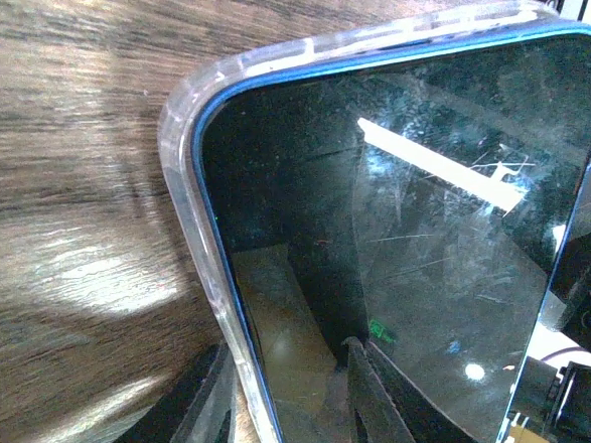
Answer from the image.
Question: The surface at (432, 57) closer than the dark screen near (416, 230)? Reply YES or NO.
Answer: YES.

Question: How long would a straight line from the dark screen near (416, 230) to the surface at (525, 110) be in mm? Spell it out.
Answer: Thirty-six millimetres.

Question: camera to the surface at (67, 247) longer than camera to the surface at (525, 110)? Reply YES or NO.
Answer: NO.

Question: Depth ordering question: the surface at (223, 298) in front of the surface at (152, 69) relative to the camera? Reply YES or NO.
Answer: NO.

Question: What's the depth to the surface at (314, 99) in mm? Spell it out.
Answer: Seventy-three millimetres.

Question: distance from camera to the surface at (246, 58) in mm? Spell it out.
Answer: Seventy-four millimetres.

Question: What distance separates the surface at (246, 58) from the surface at (432, 57) in mm? Spell it out.
Answer: Thirty-six millimetres.

Question: How far would I have to move to get from the surface at (314, 99) to the surface at (223, 298) in a straight line in mm? Spell it out.
Answer: Forty-five millimetres.

